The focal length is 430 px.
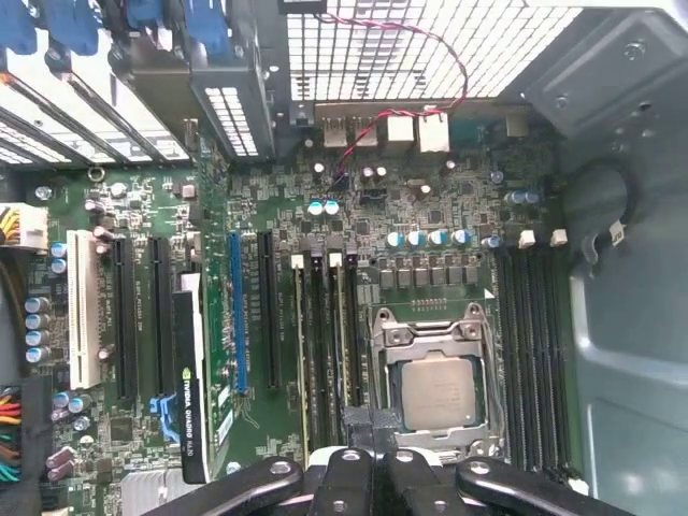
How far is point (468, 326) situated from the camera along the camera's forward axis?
0.256 m

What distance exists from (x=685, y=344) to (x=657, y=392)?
0.031 metres

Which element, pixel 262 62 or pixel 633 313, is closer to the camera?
pixel 262 62

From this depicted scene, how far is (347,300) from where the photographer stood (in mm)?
252

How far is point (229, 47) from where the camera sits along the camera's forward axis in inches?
5.69

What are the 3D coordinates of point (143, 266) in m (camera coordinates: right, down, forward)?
(-0.115, 0.001, 0.246)

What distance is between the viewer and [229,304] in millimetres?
225

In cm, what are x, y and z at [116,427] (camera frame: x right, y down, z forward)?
(-12.8, 9.2, 23.9)

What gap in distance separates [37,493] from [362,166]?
24.3 centimetres

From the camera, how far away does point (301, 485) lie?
0.097 m

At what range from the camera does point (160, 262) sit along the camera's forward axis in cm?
24.1

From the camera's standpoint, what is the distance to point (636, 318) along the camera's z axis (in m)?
0.220

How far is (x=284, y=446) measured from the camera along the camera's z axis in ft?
0.813

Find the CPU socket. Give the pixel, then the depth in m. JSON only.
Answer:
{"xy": [435, 392], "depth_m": 0.250}

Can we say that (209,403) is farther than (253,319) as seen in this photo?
No

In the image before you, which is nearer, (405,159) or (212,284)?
(212,284)

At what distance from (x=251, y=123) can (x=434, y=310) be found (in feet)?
0.490

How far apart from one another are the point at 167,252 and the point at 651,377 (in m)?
0.266
